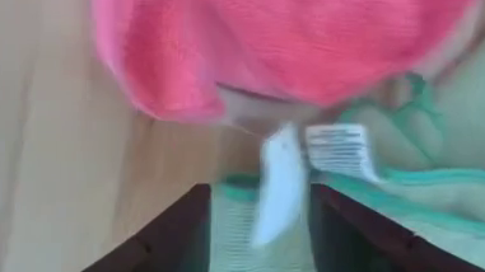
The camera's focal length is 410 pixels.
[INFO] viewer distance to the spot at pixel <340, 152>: 18.7 centimetres.
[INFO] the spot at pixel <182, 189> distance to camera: 19.3 centimetres.
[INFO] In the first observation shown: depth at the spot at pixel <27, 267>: 17.9 centimetres.
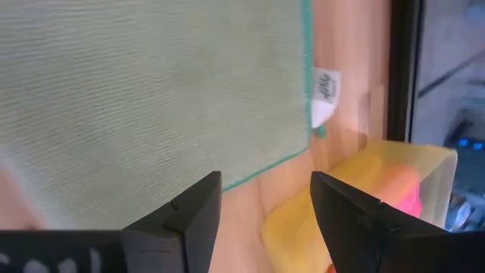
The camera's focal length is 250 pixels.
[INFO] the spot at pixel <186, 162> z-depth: 15.4 centimetres.
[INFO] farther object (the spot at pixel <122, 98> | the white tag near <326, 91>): The white tag near <326, 91>.
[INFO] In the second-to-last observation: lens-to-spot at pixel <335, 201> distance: 9.5 centimetres.
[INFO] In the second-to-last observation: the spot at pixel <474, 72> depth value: 23.2 centimetres.
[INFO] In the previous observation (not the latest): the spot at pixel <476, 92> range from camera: 23.3 centimetres.
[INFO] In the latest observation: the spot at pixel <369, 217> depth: 6.5 centimetres.
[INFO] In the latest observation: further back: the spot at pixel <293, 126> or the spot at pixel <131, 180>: The spot at pixel <293, 126>.
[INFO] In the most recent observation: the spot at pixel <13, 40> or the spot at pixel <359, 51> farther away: The spot at pixel <359, 51>.
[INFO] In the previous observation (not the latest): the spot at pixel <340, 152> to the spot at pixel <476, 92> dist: 10.2 centimetres.
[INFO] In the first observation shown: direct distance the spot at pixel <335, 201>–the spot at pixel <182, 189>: 11.1 centimetres.
